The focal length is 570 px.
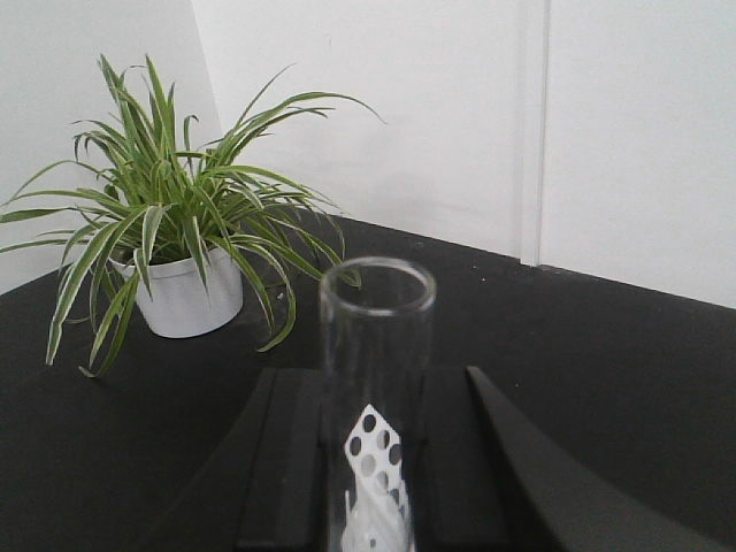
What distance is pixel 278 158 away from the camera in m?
1.151

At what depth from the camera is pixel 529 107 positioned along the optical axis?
2.590 ft

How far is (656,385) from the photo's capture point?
0.627 metres

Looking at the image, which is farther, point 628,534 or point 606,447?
point 606,447

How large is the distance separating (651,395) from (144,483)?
0.533 meters

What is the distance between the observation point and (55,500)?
0.570 metres

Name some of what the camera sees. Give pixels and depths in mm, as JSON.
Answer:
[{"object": "potted spider plant", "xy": [185, 293], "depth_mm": 764}]

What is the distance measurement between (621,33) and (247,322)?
2.002ft

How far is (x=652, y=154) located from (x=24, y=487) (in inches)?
31.65

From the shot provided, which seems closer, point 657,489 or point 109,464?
point 657,489

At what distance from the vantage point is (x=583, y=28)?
70.8cm

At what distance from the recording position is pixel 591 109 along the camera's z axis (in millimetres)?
741

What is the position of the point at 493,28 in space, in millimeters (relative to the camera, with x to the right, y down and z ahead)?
(168, -312, 775)

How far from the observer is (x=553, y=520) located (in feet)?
0.230

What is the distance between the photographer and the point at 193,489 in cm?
8.1

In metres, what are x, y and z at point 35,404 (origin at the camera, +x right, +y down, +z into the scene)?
(-0.411, 0.179, 0.708)

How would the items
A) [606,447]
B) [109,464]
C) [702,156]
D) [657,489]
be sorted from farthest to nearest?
[702,156] > [109,464] > [606,447] > [657,489]

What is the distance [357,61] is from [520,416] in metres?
0.911
